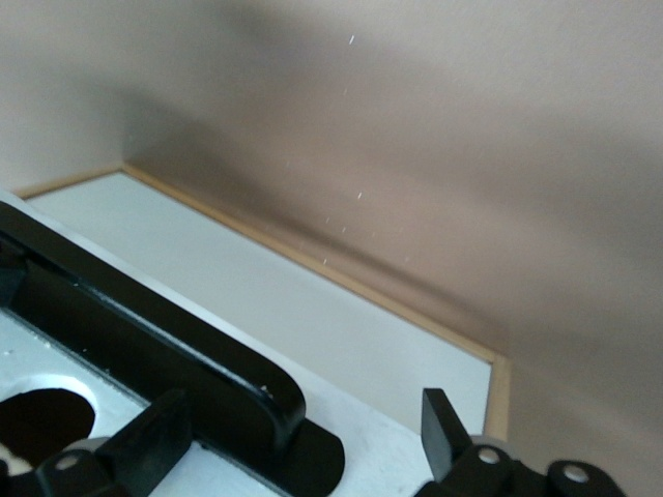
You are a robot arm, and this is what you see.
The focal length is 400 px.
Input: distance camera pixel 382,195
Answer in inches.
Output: 9.9 inches.
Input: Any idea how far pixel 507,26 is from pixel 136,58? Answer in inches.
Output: 9.6 inches.
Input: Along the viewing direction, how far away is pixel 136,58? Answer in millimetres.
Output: 284 millimetres.
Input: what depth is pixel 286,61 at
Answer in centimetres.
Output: 23.9 centimetres.
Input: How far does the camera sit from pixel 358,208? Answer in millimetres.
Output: 262 millimetres.
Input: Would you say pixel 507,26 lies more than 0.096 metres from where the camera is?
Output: Yes.
